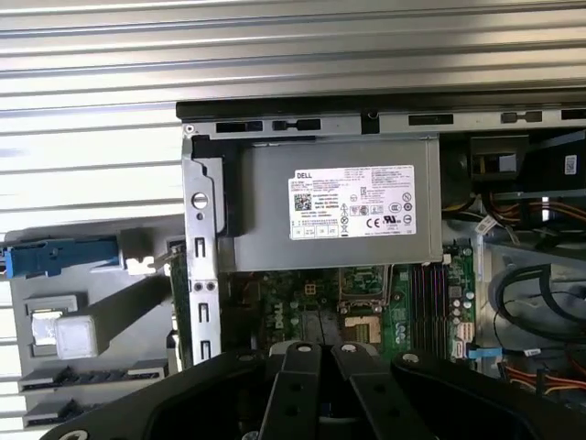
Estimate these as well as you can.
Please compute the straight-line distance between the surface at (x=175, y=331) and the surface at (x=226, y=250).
138 mm
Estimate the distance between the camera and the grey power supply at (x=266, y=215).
222 mm
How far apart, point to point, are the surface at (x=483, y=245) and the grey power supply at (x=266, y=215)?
262 mm
